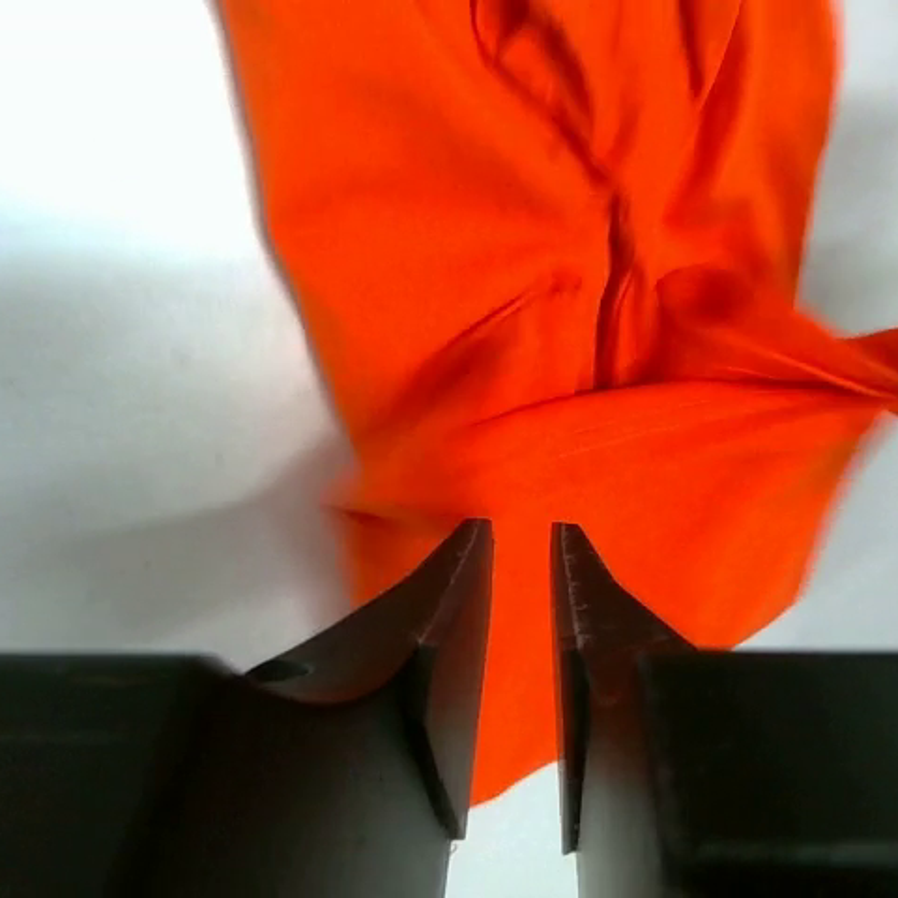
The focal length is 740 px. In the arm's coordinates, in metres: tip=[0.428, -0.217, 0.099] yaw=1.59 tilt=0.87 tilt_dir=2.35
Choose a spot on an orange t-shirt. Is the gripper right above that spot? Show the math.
Orange t-shirt: pixel (535, 204)
Spot straight below the gripper: (338, 443)
Offset right in the picture ≈ 0.065 m
Offset up in the picture ≈ 0.065 m
Picture right, in the arm's axes = (cos(yaw), sin(yaw)) = (cos(1.59), sin(1.59)) = (-0.019, 1.000)
Picture up, in the arm's axes = (-sin(yaw), cos(yaw)) = (-1.000, -0.019)
Move = offset right * picture right + offset up * picture up = 0.065 * (-0.019, 1.000) + 0.065 * (-1.000, -0.019) = (-0.066, 0.064) m
Target = tip + move = (0.428, -0.217) + (-0.066, 0.064) = (0.362, -0.153) m
Length of the move = sqrt((-0.066)^2 + 0.064^2) = 0.092 m
Lined up (within 0.02 m)? 0.092 >= 0.02, so no
